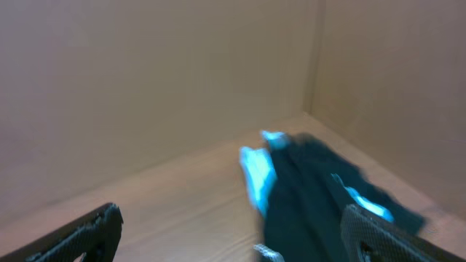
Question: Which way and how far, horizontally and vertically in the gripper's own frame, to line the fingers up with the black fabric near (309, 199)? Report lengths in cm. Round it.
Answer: 15 cm right; 23 cm down.

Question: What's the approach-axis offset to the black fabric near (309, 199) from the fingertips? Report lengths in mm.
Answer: Roughly 283 mm.

